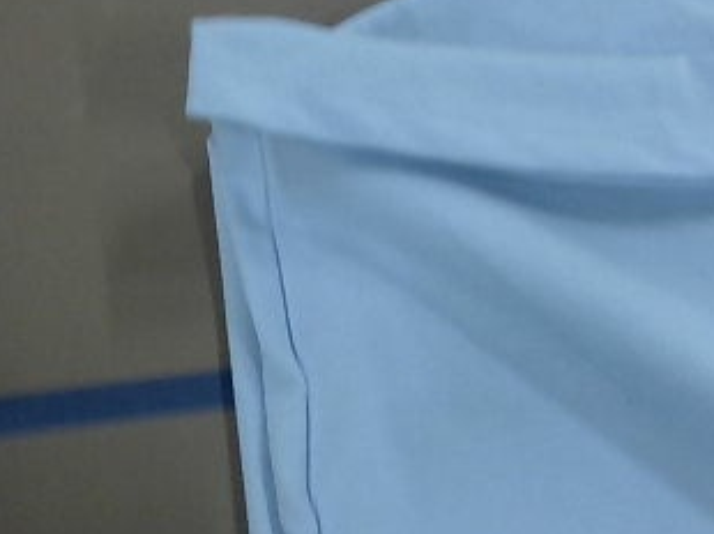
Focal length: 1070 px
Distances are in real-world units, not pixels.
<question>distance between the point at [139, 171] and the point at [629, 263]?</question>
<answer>4.9 inches.</answer>
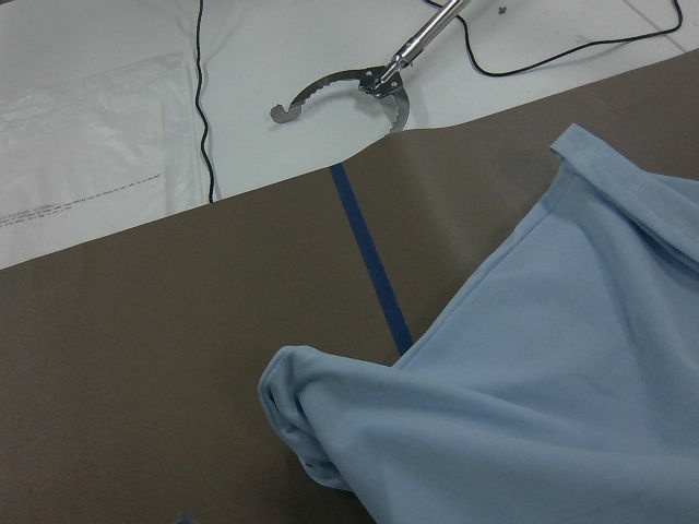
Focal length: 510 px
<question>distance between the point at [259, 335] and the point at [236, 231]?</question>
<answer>3.3 inches.</answer>
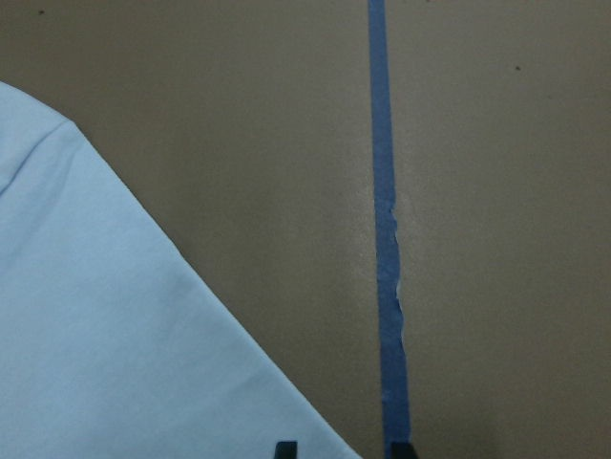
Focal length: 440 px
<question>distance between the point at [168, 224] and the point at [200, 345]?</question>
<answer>2.4 inches.</answer>
